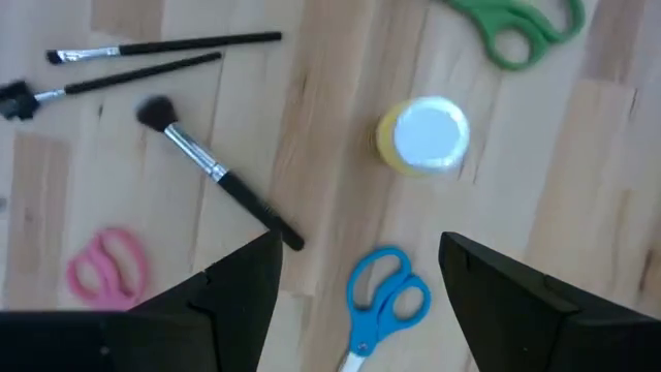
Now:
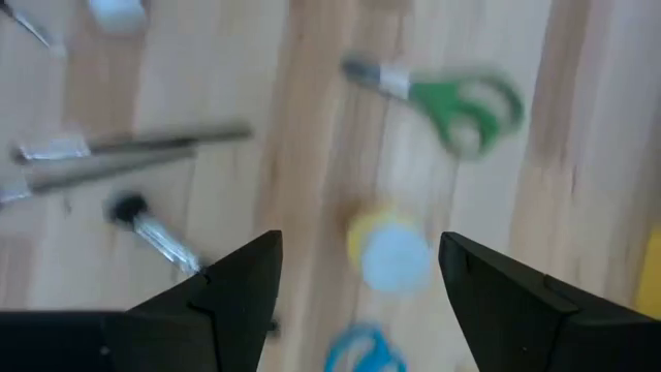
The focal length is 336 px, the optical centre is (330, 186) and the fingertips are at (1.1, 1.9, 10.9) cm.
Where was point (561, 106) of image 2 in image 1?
[629, 15]
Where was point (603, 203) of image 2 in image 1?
out of view
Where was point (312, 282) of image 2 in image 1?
[338, 197]
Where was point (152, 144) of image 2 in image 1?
[180, 46]
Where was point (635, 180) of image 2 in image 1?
out of view
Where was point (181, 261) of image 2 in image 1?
[208, 166]
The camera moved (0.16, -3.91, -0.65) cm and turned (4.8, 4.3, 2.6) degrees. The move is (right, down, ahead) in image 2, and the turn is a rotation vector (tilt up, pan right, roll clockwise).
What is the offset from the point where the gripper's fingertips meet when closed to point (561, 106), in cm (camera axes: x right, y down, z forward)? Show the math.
Same point in image 1: (629, 15)
Lens distortion: small
Corrected for the turn = (629, 15) rotated by (-4.8, -4.3, -2.6) degrees = (570, 46)
Shift in y = 46 − 106 = -60 px
Pixels from centre = 46 − 186 = -140 px
Depth = (focal length × move down − pixels from centre × move ahead) / shift = (336 × (-3.91) − (-140) × (-0.65)) / (-60) = (-1313.76 − 91) / (-60) = -1404.76 / (-60) = 23.4 cm
Right of the camera ≈ 16.3 cm
Down from the camera ≈ -5.6 cm
From the fingertips = (right, down, depth) − fingertips = (16.3, -5.6, 23.4) − (1.1, 1.9, 10.9) = (15.2, -7.5, 12.5) cm
Between the fingers? no
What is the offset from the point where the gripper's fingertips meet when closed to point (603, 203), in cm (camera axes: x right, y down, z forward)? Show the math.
Same point in image 1: out of view, so can't triangulate
Estimated depth ≈ 23.3 cm
Right of the camera ≈ 19.2 cm
Down from the camera ≈ 1.1 cm
From the fingertips = (right, down, depth) − fingertips = (19.2, 1.1, 23.3) − (1.1, 1.9, 10.9) = (18.1, -0.8, 12.4) cm
Between the fingers? no
